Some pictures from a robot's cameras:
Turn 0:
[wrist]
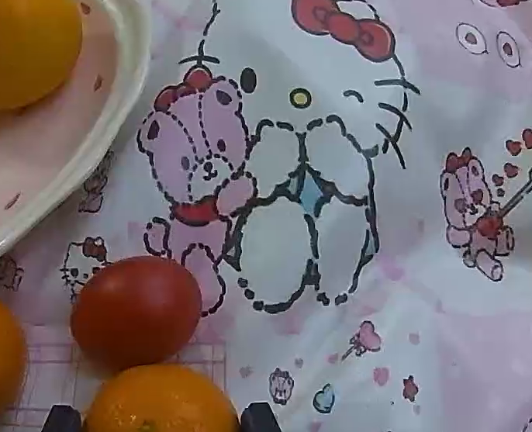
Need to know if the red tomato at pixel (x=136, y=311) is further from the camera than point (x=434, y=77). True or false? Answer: false
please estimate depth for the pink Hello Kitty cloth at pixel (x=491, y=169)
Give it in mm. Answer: 173 millimetres
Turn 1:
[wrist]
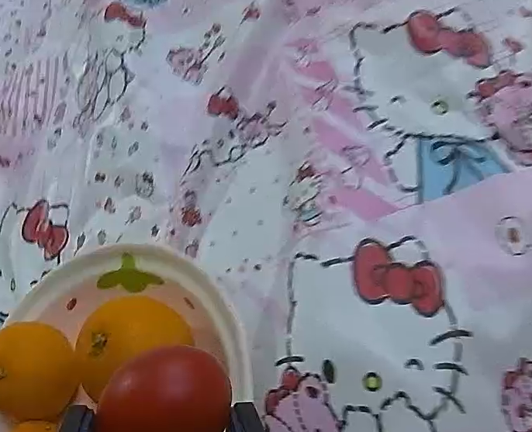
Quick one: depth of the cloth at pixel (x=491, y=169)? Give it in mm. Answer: 219 millimetres
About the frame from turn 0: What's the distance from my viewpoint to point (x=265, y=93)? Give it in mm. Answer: 163 millimetres
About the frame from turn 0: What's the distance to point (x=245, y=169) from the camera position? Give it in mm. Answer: 155 millimetres
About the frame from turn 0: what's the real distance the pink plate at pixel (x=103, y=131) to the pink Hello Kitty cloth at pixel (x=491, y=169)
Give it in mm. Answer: 142 millimetres
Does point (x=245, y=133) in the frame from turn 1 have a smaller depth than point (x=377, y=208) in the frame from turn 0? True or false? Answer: false
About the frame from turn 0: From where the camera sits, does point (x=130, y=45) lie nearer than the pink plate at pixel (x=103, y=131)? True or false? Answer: false
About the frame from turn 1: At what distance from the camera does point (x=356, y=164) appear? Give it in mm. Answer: 247 millimetres
